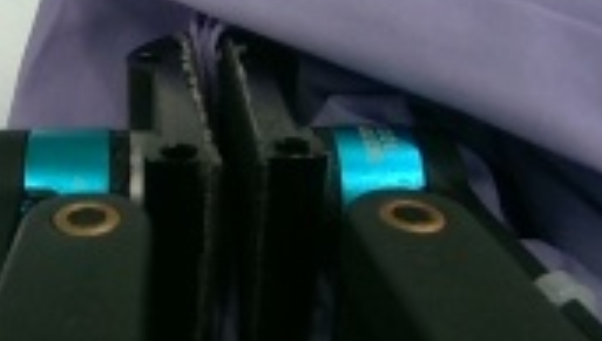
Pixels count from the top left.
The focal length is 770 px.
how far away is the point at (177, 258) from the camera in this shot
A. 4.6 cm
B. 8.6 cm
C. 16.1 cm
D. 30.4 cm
B.
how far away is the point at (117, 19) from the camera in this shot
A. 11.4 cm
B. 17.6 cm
A.
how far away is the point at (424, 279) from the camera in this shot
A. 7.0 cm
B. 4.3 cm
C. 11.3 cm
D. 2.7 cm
A.
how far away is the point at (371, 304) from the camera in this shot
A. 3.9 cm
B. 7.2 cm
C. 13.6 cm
B.
